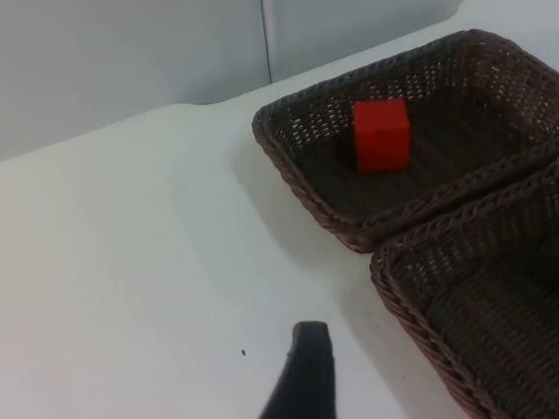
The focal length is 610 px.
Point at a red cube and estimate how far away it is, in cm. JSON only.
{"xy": [381, 124], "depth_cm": 56.5}
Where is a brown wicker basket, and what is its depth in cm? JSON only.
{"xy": [493, 114], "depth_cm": 64.1}
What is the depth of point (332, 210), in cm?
49.5
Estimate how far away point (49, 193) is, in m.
0.647
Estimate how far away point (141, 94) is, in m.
0.706
